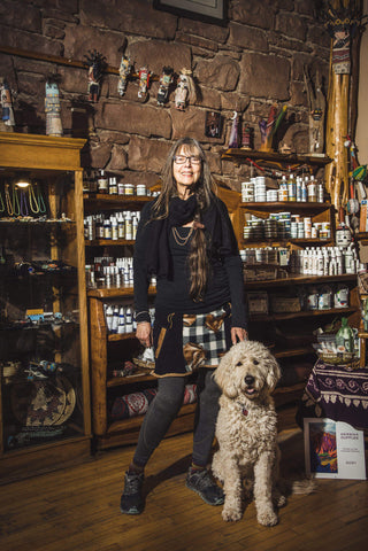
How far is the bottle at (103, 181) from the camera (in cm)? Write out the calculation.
Endpoints: (102, 169), (102, 193)
Real size ~ 17.2 cm
Size in the image = 193 - 169 = 24 px
Focal length ~ 480 px
Depth = focal length * real size / size in the image = 480 * 17.2 / 24 = 344.0 cm
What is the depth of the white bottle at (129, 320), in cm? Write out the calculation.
Endpoints: (129, 307), (129, 333)
Real size ~ 17.0 cm
Size in the image = 333 - 307 = 26 px
Depth = focal length * real size / size in the image = 480 * 17.0 / 26 = 313.8 cm
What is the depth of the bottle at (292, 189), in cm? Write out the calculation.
Endpoints: (291, 173), (292, 201)
Real size ~ 24.4 cm
Size in the image = sqrt((292 - 291)**2 + (201 - 173)**2) = 28 px
Depth = focal length * real size / size in the image = 480 * 24.4 / 28 = 418.3 cm
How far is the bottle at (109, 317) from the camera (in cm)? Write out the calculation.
Endpoints: (109, 305), (109, 331)
Real size ~ 16.9 cm
Size in the image = 331 - 305 = 26 px
Depth = focal length * real size / size in the image = 480 * 16.9 / 26 = 312.0 cm
